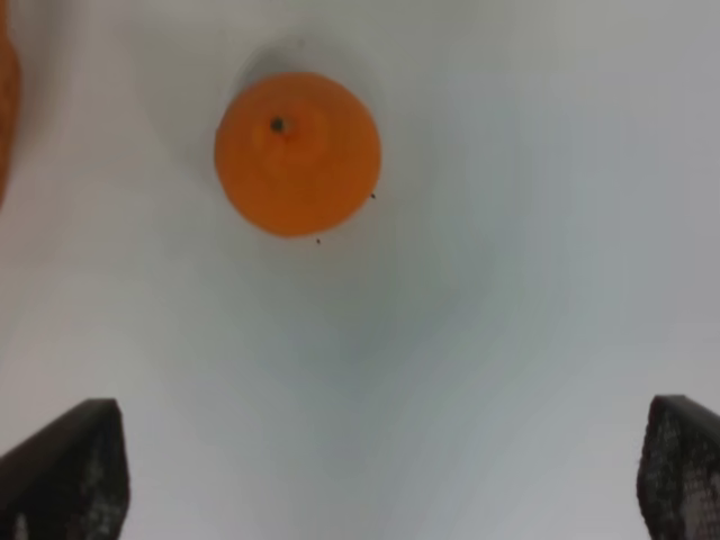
the orange seen at (x=296, y=140) left or right of hand ... Left
Up/down (gripper camera) from the gripper axis to the orange seen at (x=296, y=140) ... Up
depth reading for the orange seen at (x=296, y=140) ... 0.310 m
